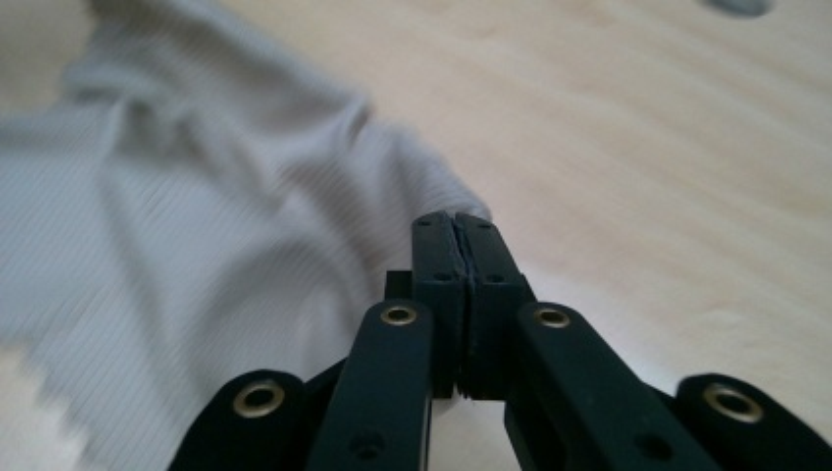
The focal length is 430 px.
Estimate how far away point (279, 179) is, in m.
0.162
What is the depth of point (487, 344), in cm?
7.8
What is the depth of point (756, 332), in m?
0.163
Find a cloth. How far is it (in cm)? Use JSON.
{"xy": [214, 193], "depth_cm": 17.3}
